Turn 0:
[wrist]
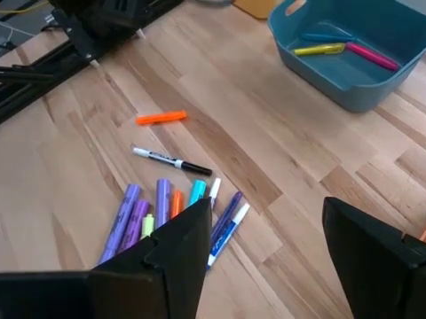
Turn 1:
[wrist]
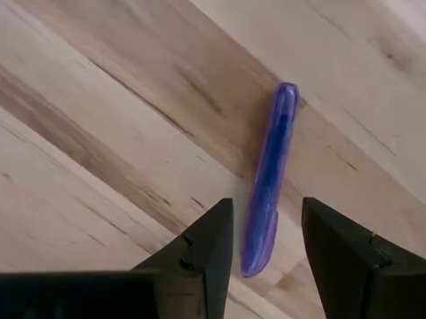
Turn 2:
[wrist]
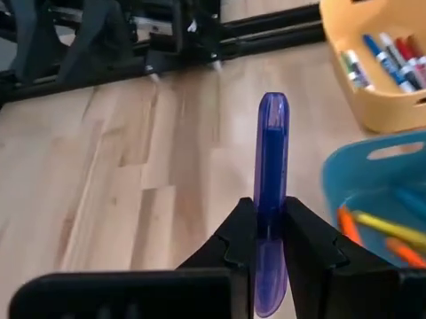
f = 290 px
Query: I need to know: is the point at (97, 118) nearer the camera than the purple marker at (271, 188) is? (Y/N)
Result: N.
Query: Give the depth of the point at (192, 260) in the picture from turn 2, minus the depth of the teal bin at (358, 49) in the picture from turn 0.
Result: -36.7 centimetres.
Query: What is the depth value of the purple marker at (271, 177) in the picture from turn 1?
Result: About 12.2 centimetres.
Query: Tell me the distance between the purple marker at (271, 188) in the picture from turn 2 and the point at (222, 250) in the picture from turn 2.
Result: About 3.5 centimetres.
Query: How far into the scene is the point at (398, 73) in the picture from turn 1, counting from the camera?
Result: About 10.5 centimetres.
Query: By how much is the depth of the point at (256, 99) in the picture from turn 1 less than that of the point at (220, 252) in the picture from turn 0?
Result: 24.7 centimetres.
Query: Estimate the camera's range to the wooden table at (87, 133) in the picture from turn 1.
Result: About 13.9 centimetres.
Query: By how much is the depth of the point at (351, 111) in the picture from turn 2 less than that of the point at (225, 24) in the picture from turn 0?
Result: 19.7 centimetres.
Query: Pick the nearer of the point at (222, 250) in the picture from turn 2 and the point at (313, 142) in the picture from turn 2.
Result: The point at (222, 250) in the picture from turn 2.
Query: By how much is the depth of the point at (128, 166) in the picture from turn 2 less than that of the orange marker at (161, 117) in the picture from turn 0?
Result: 7.1 centimetres.
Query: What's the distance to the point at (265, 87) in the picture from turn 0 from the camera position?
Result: About 46.0 centimetres.
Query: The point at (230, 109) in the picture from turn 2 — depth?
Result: About 41.2 centimetres.
